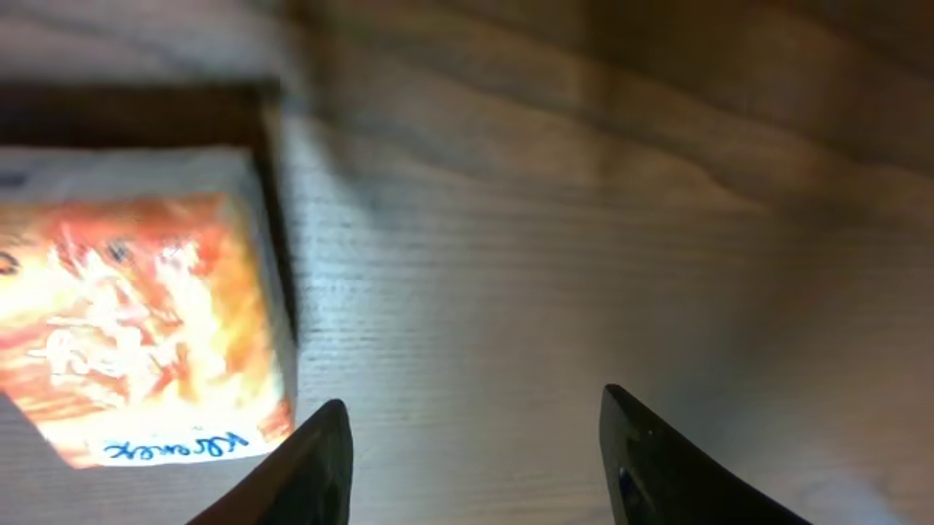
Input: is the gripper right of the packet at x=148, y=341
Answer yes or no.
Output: yes
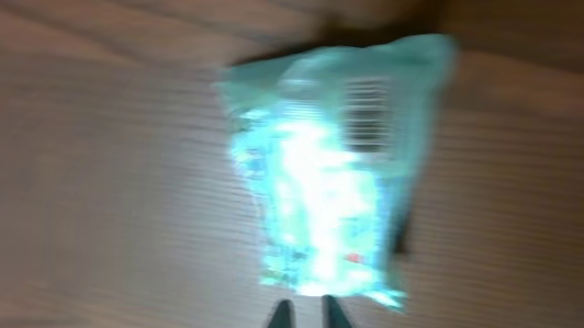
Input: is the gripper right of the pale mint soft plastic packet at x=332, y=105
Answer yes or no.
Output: no
